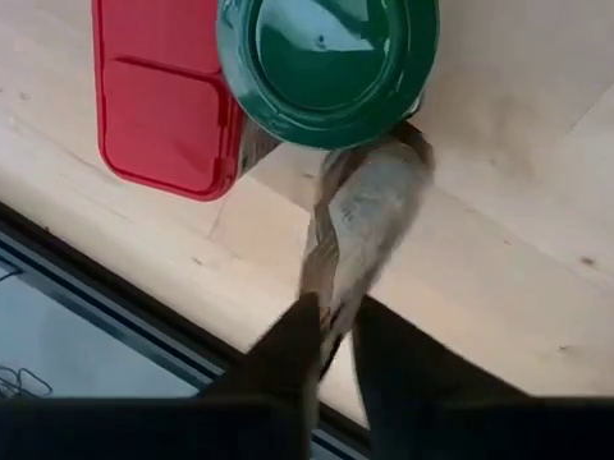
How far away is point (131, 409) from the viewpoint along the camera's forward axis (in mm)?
35

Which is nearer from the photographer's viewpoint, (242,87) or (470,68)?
(242,87)

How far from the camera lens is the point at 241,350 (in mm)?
266

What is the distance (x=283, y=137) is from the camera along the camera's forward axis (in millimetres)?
90

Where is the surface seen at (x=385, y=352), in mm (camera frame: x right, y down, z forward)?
(15, 23, 78)

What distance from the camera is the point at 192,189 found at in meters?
0.13

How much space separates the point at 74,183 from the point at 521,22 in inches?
9.43

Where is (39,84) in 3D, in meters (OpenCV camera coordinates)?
(-0.144, -0.078, 0.220)

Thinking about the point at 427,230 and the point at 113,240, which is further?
the point at 113,240

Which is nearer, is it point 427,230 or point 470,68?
point 470,68

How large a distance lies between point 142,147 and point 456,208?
138 mm

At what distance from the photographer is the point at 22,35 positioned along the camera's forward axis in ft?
0.69

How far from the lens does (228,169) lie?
0.13 meters

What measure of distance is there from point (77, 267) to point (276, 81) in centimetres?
22.9

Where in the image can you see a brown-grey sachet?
(366, 211)

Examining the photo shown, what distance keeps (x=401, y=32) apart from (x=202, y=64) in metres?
0.06

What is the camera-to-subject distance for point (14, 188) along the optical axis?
0.835 feet

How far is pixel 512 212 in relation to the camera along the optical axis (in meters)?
0.19
